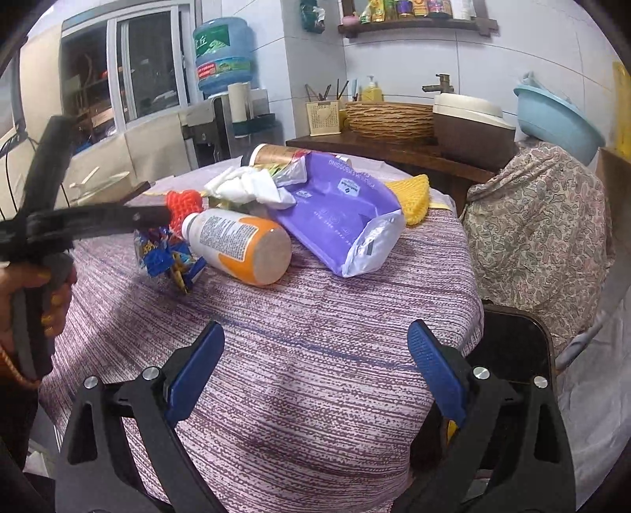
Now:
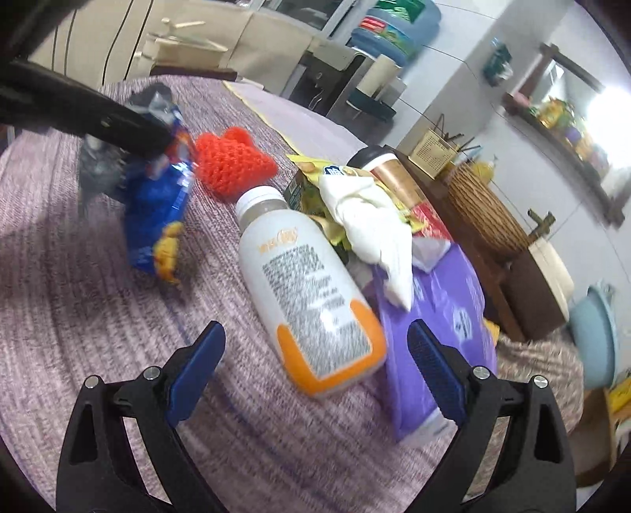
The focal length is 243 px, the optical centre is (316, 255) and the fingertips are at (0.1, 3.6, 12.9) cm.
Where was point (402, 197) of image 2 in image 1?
[280, 161]
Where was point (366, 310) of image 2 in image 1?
[253, 218]
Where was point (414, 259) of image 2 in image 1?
[288, 182]
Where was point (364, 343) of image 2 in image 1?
[251, 228]
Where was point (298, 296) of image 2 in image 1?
[215, 236]
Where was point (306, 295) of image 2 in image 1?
[218, 233]
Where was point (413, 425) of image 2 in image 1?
[346, 257]
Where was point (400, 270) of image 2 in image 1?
[258, 190]
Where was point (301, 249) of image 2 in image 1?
[209, 220]
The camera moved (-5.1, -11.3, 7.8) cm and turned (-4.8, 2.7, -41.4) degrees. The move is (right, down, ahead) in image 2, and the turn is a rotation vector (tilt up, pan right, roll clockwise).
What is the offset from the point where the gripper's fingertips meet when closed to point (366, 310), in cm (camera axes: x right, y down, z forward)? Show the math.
Same point in image 1: (253, 218)
Lens distortion: small
With the camera's turn undone = (253, 218) rotated by (4.8, -2.7, 41.4) degrees = (289, 160)
Disparity in y = 160 - 310 = -150 px
Pixels from centre = 160 - 255 = -95 px
Depth = (focal length * move down - pixels from centre * move ahead) / disparity = (243 * (-11.3) - (-95) * 7.8) / (-150) = (-2745.9 - (-741)) / (-150) = -2004.9 / (-150) = 13.4 cm
Right of the camera ≈ 2.9 cm
Down from the camera ≈ 3.1 cm
Offset = (right, down, depth) - fingertips = (2.9, 3.1, 13.4) - (0.1, 3.6, 12.9) = (2.8, -0.5, 0.5) cm
Between the fingers? maybe
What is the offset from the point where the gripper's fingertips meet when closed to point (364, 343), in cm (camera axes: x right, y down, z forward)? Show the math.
Same point in image 1: (251, 228)
Lens distortion: small
With the camera's turn undone = (251, 228) rotated by (4.8, -2.7, 41.4) degrees = (281, 167)
Disparity in y = 167 - 343 = -176 px
Pixels from centre = 167 - 255 = -88 px
Depth = (focal length * move down - pixels from centre * move ahead) / disparity = (243 * (-11.3) - (-88) * 7.8) / (-176) = (-2745.9 - (-686.4)) / (-176) = -2059.5 / (-176) = 11.7 cm
Right of the camera ≈ 2.5 cm
Down from the camera ≈ 4.5 cm
Offset = (right, down, depth) - fingertips = (2.5, 4.5, 11.7) - (0.1, 3.6, 12.9) = (2.4, 0.9, -1.2) cm
Between the fingers? maybe
